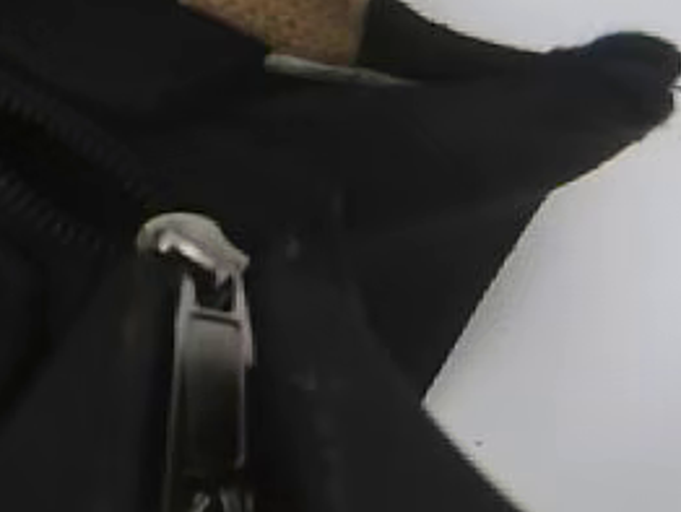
* **the spot at [105, 328] depth estimate:** 10.1 cm
* **the spot at [679, 456] depth:** 32.6 cm
* **Distance (the spot at [102, 240], the spot at [679, 456]):** 22.3 cm
* **camera range to the spot at [661, 230]:** 32.9 cm
* **depth of the spot at [102, 240]:** 13.6 cm
* **farther of the spot at [318, 427] and the spot at [508, 281]:** the spot at [508, 281]
* **distance the spot at [318, 427] to the spot at [105, 328]:** 2.1 cm
